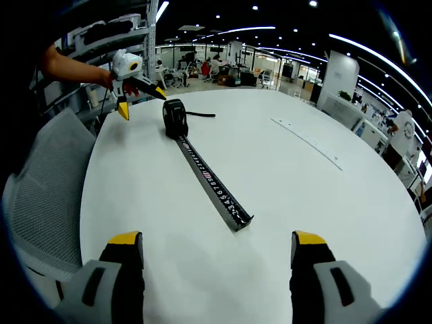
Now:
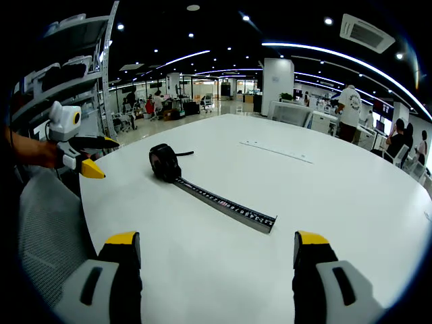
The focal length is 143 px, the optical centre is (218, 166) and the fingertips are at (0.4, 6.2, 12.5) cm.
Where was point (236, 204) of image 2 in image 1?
[219, 181]
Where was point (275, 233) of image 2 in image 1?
[243, 234]
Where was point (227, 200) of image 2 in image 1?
[213, 173]
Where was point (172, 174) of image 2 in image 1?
[177, 131]
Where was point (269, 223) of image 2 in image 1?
[242, 220]
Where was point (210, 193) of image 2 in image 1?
[201, 159]
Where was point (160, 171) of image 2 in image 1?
[168, 126]
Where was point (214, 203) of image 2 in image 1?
[200, 172]
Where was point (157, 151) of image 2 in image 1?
[168, 105]
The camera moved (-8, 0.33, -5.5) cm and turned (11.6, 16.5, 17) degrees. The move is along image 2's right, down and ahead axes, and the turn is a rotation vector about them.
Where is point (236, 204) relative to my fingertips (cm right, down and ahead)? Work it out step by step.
In image 1: (219, 181)
Lens distortion: small
Without the rotation = (219, 181) rotated by (-11.6, -16.5, -17) degrees = (186, 218)
Shift in x = 186 − 236 = -50 px
Pixels from centre = 186 − 218 = -32 px
Depth = (focal length × move right − pixels from centre × move ahead) / shift = (143 × (-8) − (-32) × (-5.5)) / (-50) = (-1144 − 176) / (-50) = -1320 / (-50) = 26.4 cm
Right of the camera = (x − centre x) × depth / focal length = (236 − 218) × 26.4 / 143 = 3.3 cm
Down from the camera = (y − centre y) × depth / focal length = (204 − 166) × 26.4 / 143 = 7.0 cm
Offset = (right, down, depth) − fingertips = (3.3, 7.0, 26.4) − (0.4, 6.2, 12.5) = (2.9, 0.8, 13.9) cm
Would closing now pinch that exact spot? no
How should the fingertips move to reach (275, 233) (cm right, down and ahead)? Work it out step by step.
In image 1: (243, 234)
Lens distortion: too large to triangulate
Depth ≈ 21.2 cm
Right of the camera ≈ 9.6 cm
Down from the camera ≈ 11.3 cm
Offset = (right, down, depth) − fingertips = (9.6, 11.3, 21.2) − (0.4, 6.2, 12.5) = (9.2, 5.1, 8.7) cm
Would closing now pinch that exact spot? no
